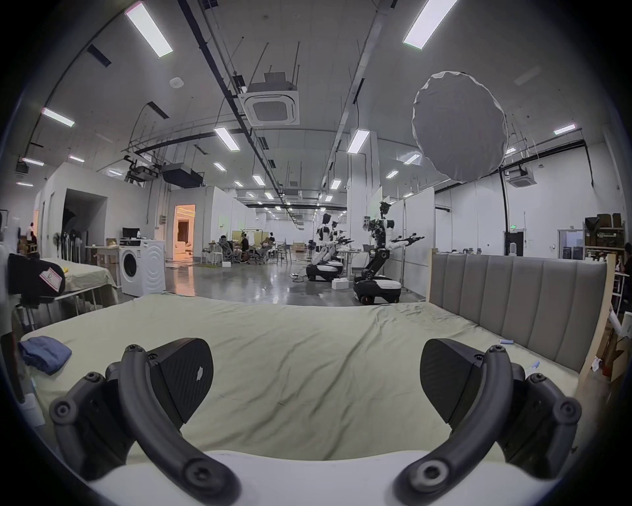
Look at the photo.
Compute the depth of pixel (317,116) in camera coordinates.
It's roughly 537.0 cm from the lens.
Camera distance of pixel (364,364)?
50.2 cm.
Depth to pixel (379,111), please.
The camera is 473.7 cm from pixel (379,111).
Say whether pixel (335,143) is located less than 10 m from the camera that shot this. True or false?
true
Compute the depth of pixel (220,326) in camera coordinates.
Approximately 70.8 cm.
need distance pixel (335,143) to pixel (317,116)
Just about 119.8 cm.
